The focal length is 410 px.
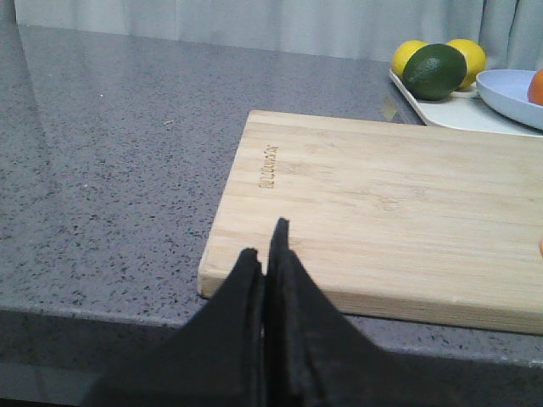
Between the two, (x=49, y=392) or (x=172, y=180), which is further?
(x=172, y=180)

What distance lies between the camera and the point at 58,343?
0.195 meters

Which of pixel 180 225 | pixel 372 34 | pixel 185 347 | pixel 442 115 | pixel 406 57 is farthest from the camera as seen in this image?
pixel 372 34

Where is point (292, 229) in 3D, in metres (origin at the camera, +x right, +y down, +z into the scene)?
(0.011, 0.025, 0.232)

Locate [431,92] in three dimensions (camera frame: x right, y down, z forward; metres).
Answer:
(0.196, -0.113, 0.514)

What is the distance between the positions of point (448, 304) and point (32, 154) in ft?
0.998

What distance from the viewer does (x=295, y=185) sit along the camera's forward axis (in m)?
0.278

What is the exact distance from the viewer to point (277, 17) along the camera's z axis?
2.392ft

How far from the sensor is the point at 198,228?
0.253 m

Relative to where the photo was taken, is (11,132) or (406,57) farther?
(406,57)

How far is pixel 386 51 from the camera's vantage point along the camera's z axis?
29.30 inches

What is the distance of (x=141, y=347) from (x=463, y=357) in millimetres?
145

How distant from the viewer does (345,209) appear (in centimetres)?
25.5

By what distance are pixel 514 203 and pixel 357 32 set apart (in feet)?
1.743

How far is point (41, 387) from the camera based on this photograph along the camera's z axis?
0.208 metres

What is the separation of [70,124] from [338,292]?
0.993ft

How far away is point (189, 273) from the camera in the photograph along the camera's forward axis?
0.217 meters

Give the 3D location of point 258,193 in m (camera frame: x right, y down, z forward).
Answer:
(-0.009, 0.006, 0.263)

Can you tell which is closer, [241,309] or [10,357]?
[241,309]

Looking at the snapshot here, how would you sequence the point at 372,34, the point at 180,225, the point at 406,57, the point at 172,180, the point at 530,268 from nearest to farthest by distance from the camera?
1. the point at 530,268
2. the point at 180,225
3. the point at 172,180
4. the point at 406,57
5. the point at 372,34

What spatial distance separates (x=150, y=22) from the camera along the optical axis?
2.454 ft

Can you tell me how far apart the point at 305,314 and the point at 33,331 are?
0.545ft

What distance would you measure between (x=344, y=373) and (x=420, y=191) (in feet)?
0.791
